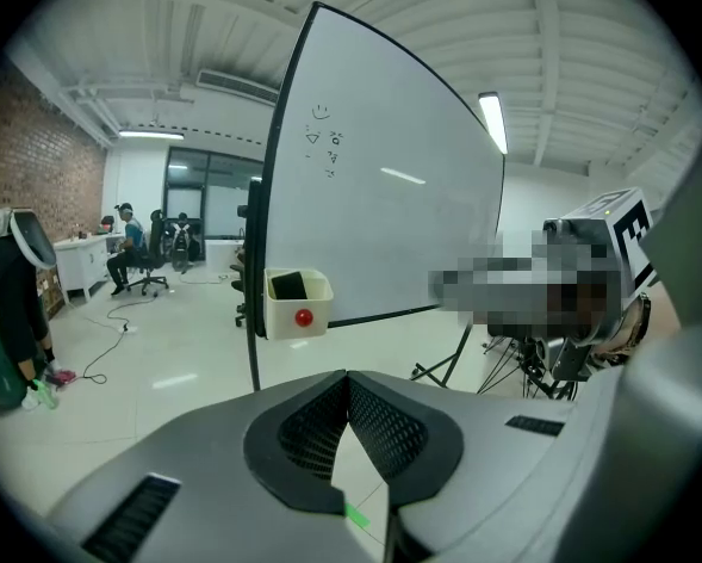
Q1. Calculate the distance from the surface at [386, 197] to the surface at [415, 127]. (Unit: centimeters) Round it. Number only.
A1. 25

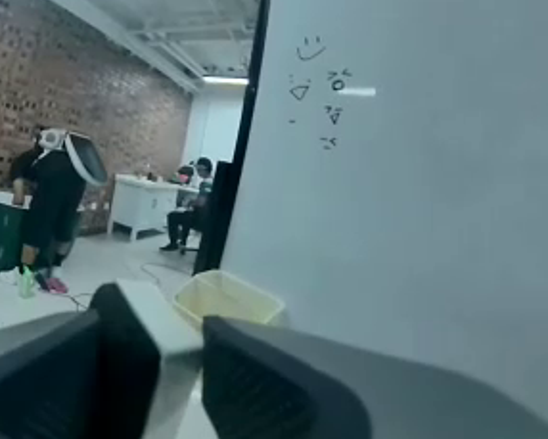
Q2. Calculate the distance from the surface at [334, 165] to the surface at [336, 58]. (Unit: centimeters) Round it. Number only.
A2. 14

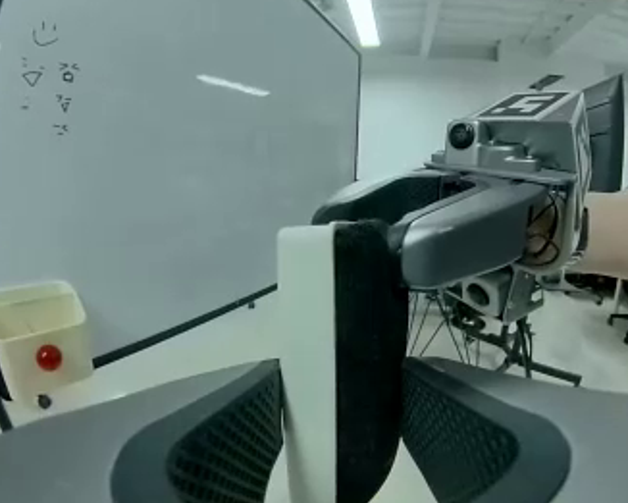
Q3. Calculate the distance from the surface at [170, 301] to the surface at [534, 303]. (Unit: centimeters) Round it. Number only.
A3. 57

